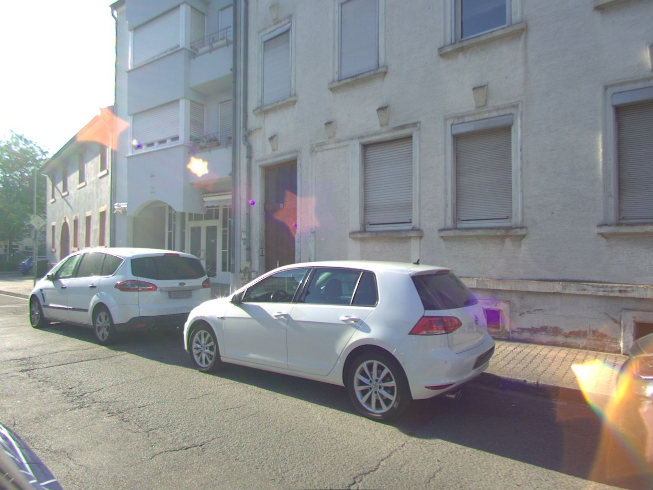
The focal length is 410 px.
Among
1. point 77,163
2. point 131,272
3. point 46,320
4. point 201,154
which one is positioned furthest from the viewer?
point 77,163

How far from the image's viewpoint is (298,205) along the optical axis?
9383 millimetres

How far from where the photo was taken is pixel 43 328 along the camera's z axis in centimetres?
820

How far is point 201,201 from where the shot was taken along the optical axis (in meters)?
12.4

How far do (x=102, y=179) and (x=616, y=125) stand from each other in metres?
17.2

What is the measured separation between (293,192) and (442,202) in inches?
151

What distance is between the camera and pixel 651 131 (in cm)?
547

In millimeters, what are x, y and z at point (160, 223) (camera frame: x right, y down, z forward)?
(-6740, -857, 16791)

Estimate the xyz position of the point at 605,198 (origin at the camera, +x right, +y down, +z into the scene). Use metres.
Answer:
(3.98, -0.64, 5.69)

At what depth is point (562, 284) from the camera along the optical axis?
596 cm

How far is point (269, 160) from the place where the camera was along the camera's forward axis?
33.5 feet

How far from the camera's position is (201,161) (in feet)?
38.3

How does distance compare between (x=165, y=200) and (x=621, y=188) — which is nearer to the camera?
(x=621, y=188)

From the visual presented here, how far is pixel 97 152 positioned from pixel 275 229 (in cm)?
1159

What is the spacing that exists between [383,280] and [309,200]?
18.0 ft

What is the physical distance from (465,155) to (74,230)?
20713 mm

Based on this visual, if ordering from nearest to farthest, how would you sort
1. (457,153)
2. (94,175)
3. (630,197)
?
1. (630,197)
2. (457,153)
3. (94,175)

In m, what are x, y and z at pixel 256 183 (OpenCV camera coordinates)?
(-1.76, -1.51, 10.38)

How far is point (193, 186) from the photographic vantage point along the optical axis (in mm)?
12202

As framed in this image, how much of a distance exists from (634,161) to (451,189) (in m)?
2.62

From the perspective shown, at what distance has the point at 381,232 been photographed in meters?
7.95

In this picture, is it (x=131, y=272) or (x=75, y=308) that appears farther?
(x=75, y=308)

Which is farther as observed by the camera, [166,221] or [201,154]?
[166,221]
